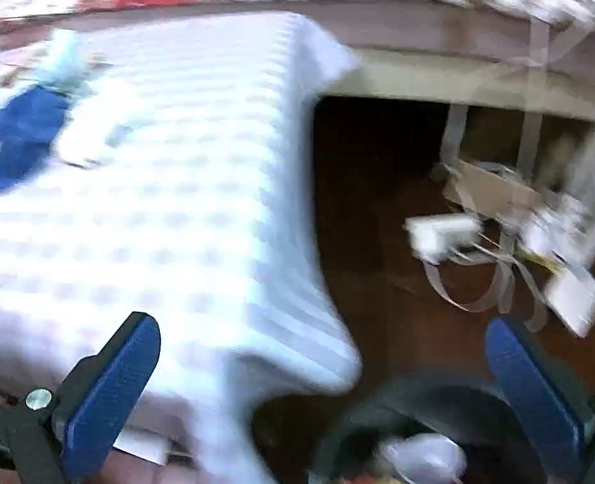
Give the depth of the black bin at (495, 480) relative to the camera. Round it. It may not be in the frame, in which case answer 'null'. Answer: The black bin at (495, 480) has a depth from the camera of 37 cm.
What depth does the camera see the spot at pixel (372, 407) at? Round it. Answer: The distance from the camera to the spot at pixel (372, 407) is 35 cm.
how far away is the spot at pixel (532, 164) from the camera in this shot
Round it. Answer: As far as I can tell, the spot at pixel (532, 164) is 84 cm from the camera.
